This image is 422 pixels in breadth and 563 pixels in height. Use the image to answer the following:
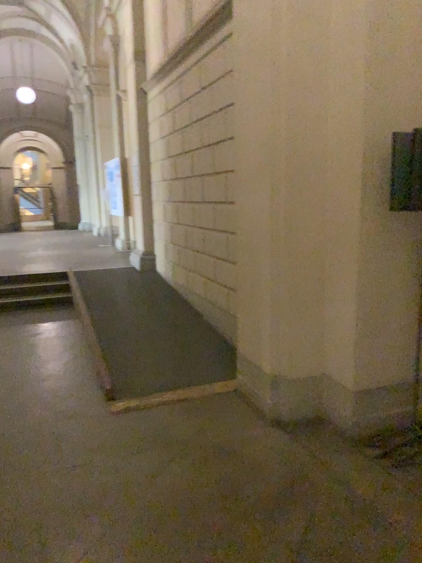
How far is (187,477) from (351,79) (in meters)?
2.35

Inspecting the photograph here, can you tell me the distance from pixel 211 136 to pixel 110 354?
86.8 inches

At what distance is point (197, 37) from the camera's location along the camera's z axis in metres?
4.57

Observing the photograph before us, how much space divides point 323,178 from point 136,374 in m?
2.18

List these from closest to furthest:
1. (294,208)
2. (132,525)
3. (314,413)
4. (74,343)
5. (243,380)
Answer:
(132,525) → (294,208) → (314,413) → (243,380) → (74,343)

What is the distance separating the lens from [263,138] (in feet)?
9.38

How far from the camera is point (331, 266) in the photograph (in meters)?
2.83

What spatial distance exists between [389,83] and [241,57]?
0.93 m

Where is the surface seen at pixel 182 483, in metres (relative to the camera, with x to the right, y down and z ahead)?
(-0.15, 1.10, 2.46)

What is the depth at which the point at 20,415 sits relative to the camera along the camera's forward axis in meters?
3.25

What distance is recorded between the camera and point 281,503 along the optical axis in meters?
2.29

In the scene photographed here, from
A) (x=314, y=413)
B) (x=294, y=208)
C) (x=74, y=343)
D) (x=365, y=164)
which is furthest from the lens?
(x=74, y=343)

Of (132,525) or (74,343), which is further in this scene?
(74,343)

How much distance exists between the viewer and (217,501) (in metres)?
2.32

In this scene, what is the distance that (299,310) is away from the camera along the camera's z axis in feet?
9.87

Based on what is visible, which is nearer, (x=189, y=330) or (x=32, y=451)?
(x=32, y=451)

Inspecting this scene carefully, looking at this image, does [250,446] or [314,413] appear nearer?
[250,446]

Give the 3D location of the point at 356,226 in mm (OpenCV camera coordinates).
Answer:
(845, -282, 2693)

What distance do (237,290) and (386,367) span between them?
1113mm

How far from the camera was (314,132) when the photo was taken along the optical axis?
2797 millimetres

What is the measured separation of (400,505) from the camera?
2.25 m

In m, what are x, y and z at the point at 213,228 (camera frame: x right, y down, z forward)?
(0.03, -0.45, 4.51)

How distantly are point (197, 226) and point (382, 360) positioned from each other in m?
2.62
